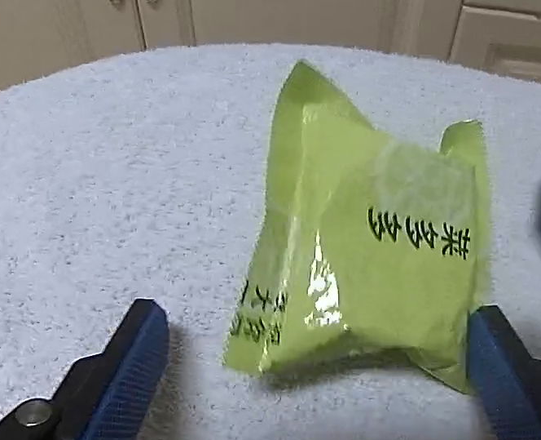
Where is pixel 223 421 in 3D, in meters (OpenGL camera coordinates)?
(-0.011, -0.047, -0.113)

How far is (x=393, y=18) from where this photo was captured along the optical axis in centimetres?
60.2

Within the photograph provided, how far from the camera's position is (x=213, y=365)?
121 mm

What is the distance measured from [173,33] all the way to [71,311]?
1.919ft

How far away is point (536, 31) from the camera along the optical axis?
588mm

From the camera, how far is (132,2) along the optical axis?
60.4cm

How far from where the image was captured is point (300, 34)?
633 millimetres

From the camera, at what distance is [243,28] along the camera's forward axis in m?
0.63

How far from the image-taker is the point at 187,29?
63.6 centimetres

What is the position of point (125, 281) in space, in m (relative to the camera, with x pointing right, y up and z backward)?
(-0.039, -0.017, -0.134)

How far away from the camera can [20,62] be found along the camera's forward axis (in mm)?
688

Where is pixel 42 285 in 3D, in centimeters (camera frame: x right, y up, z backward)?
(-6.4, -1.9, -13.4)

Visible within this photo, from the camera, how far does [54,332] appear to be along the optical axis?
0.12m

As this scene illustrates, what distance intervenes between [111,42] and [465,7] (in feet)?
1.57
